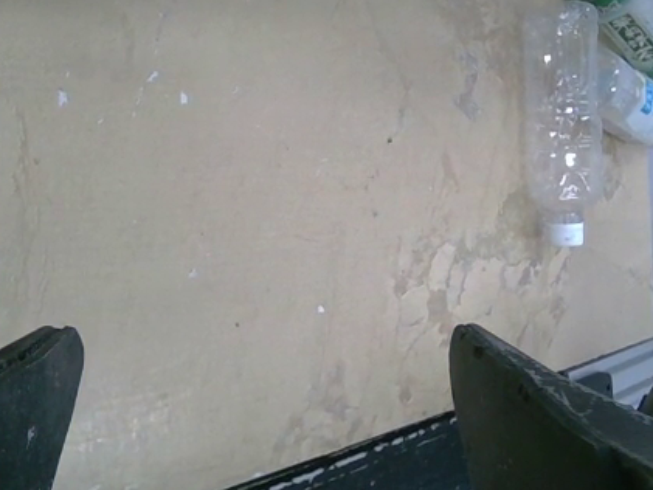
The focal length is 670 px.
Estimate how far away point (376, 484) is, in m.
0.473
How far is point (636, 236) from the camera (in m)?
0.757
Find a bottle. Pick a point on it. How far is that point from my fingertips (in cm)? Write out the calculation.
Where the fingertips would meet: pixel (263, 335), depth ≈ 14.8 cm
Bottle: pixel (563, 123), depth ≈ 57.8 cm
Forward = object depth - fingertip depth = 57.8 - 14.8 = 43.0 cm
Right of the fingertips ≈ 24.0 cm
Down from the fingertips ≈ -11.4 cm
Distance = sqrt(forward^2 + right^2 + down^2) = sqrt(43.0^2 + 24.0^2 + (-11.4)^2) = 50.5 cm
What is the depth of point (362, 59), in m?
0.479
